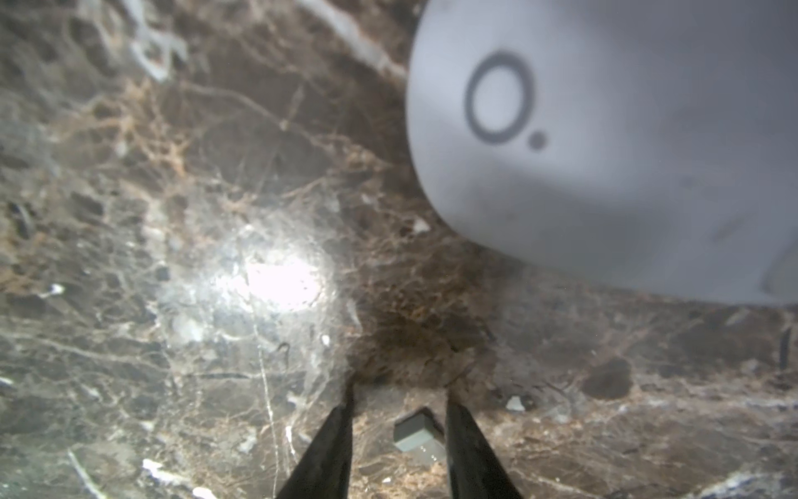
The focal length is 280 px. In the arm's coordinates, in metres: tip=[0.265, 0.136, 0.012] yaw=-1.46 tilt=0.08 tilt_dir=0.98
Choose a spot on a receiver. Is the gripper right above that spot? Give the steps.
Receiver: at (417, 437)
Spot straight below the gripper: (397, 411)
Error right in the picture ~ 0.007 m
Error up in the picture ~ -0.008 m
Picture right, in the arm's axes = (cos(yaw), sin(yaw)) = (cos(-1.46), sin(-1.46)) = (0.111, -0.994)
Picture up, in the arm's axes = (-sin(yaw), cos(yaw)) = (0.994, 0.111)
Move = error right * picture right + error up * picture up = 0.007 * (0.111, -0.994) + (-0.008) * (0.994, 0.111) = (-0.007, -0.008) m
New position = tip + move = (0.265, 0.136) + (-0.007, -0.008) = (0.258, 0.128) m
Distance to move = sqrt((-0.007)**2 + (-0.008)**2) = 0.011 m
Lined up (within 0.02 m)? 0.011 < 0.02, so yes
